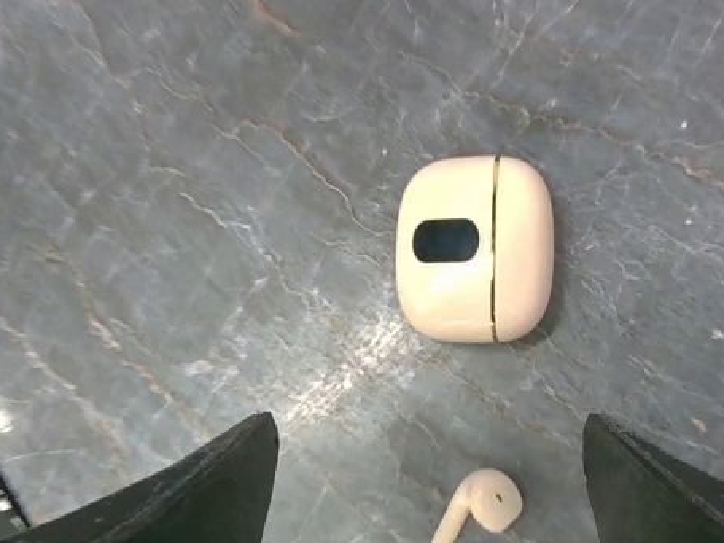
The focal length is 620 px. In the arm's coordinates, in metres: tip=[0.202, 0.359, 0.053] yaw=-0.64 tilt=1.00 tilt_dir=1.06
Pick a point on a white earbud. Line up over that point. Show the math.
White earbud: at (489, 494)
Going straight down, the gripper lands at: (458, 429)
Offset right in the image ≈ 0.010 m
Offset up in the image ≈ -0.019 m
Image right, in the arm's axes = (cos(yaw), sin(yaw)) = (cos(-0.64), sin(-0.64)) = (0.802, -0.597)
Image up, in the arm's axes = (-sin(yaw), cos(yaw)) = (0.597, 0.802)
Move = offset right × image right + offset up × image up = 0.010 × (0.802, -0.597) + (-0.019) × (0.597, 0.802) = (-0.003, -0.021) m
Target = tip + move = (0.202, 0.359) + (-0.003, -0.021) = (0.199, 0.338) m
Length of the move = √((-0.003)² + (-0.021)²) = 0.021 m
Lined up already (within 0.02 m)? 0.021 ≥ 0.02, so no
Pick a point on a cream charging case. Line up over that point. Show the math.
Cream charging case: at (474, 236)
Going straight down, the gripper lands at: (458, 429)
Offset right in the image ≈ 0.009 m
Offset up in the image ≈ 0.052 m
Image right, in the arm's axes = (cos(yaw), sin(yaw)) = (cos(-0.64), sin(-0.64)) = (0.802, -0.597)
Image up, in the arm's axes = (-sin(yaw), cos(yaw)) = (0.597, 0.802)
Move = offset right × image right + offset up × image up = 0.009 × (0.802, -0.597) + 0.052 × (0.597, 0.802) = (0.038, 0.036) m
Target = tip + move = (0.202, 0.359) + (0.038, 0.036) = (0.240, 0.395) m
Length of the move = √(0.038² + 0.036²) = 0.052 m
Lined up already (within 0.02 m)? 0.052 ≥ 0.02, so no
